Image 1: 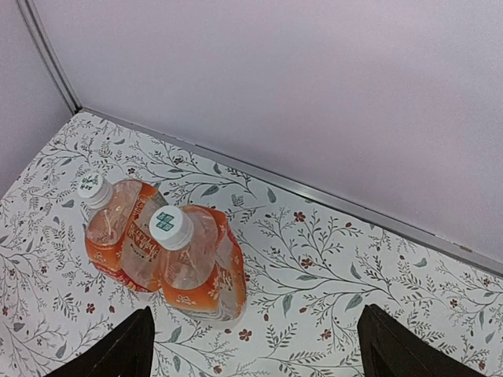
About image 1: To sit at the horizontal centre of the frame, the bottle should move right.
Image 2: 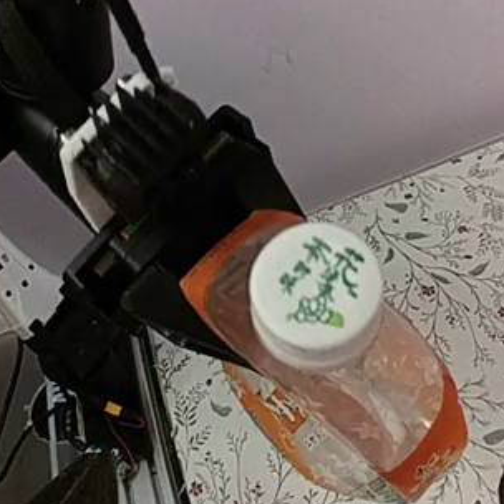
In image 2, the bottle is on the right.
